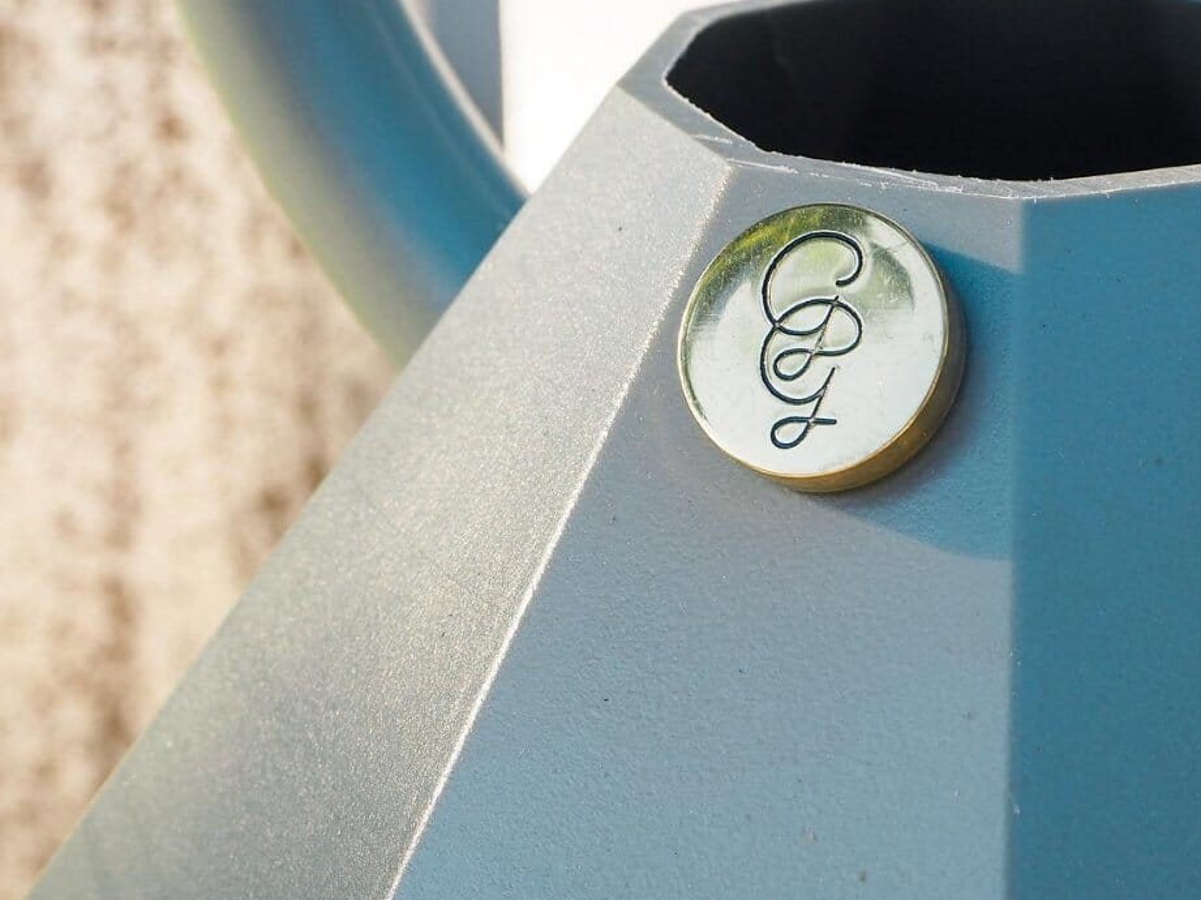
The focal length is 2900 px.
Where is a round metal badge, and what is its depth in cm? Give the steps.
Position in the image: (822, 348)
Opposite edges: (730, 454), (912, 239)
Size in the image = √((912 − 730)² + (454 − 239)²) = 282 px
True size ≈ 2.3 cm
Distance from the camera = focal length × true size ÷ size in the image = 2900 × 2.3 ÷ 282 = 23.7 cm
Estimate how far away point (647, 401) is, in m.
0.25
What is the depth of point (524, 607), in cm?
24.4
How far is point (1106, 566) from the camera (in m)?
0.23
